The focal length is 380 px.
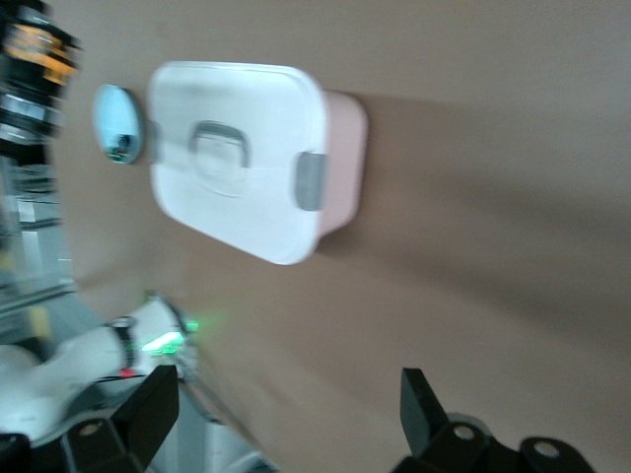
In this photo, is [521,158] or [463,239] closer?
[521,158]

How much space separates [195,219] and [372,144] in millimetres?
283

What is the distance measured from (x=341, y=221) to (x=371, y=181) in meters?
0.072

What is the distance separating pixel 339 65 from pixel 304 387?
57.9 centimetres

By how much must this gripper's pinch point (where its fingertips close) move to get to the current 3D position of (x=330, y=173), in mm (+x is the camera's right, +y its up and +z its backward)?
(27, 141, -321)

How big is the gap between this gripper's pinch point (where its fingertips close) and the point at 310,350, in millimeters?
565

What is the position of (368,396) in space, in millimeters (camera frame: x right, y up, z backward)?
(85, -269, -645)

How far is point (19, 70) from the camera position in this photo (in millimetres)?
367

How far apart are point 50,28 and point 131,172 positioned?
64.8 centimetres

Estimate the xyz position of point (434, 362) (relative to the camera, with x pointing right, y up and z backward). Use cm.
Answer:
(16.9, -18.0, -55.2)

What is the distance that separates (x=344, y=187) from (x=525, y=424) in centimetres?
38.8

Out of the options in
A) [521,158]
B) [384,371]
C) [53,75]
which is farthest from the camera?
[384,371]

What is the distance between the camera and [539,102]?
40.5 cm

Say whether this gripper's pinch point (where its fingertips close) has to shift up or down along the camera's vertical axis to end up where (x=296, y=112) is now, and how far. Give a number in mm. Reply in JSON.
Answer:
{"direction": "up", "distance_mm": 197}

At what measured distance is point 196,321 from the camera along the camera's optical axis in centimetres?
94.5

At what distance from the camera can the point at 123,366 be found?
87.9 cm

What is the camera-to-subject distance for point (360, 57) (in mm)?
521

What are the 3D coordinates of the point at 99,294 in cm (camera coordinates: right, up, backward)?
(-75.9, -19.5, -131.3)

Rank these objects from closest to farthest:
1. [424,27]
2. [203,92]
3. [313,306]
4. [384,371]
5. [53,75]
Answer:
[53,75] → [424,27] → [203,92] → [384,371] → [313,306]

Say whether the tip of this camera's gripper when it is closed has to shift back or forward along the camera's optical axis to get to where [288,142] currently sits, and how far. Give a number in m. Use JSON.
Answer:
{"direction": "forward", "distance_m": 0.268}

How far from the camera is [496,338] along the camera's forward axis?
0.488m

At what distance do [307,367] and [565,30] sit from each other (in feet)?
2.069

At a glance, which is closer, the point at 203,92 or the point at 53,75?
the point at 53,75

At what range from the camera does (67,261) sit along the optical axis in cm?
144.1

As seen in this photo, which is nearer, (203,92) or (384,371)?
(203,92)

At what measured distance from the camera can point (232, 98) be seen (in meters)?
0.469

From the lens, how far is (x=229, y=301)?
2.750 feet
